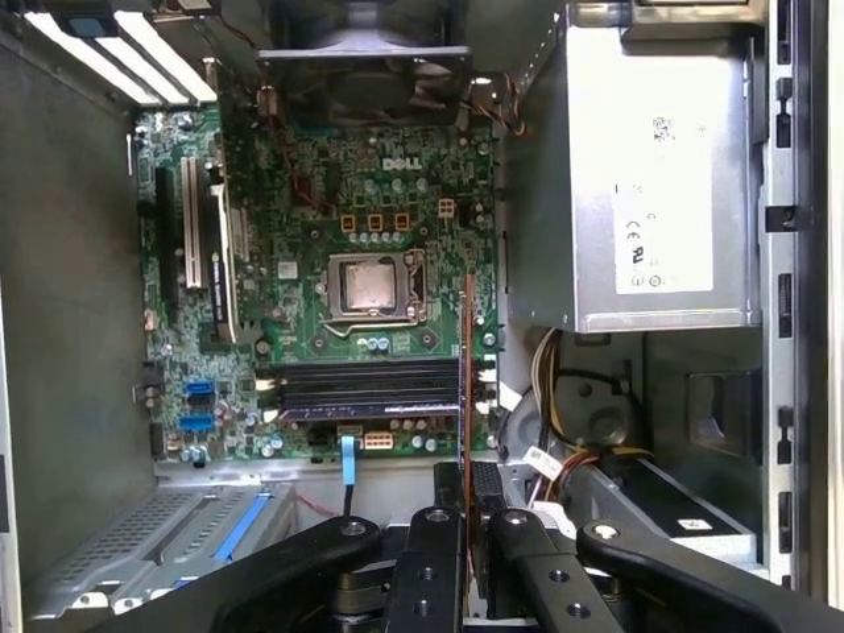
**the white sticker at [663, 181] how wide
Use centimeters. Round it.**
4 cm

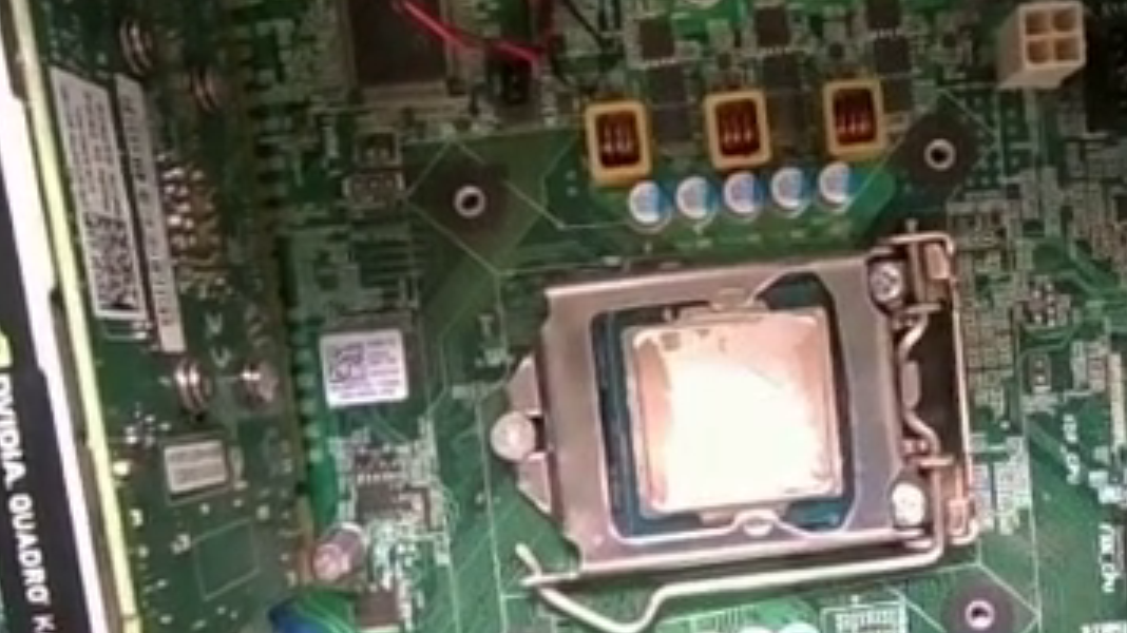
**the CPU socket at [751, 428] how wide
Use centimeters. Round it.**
7 cm

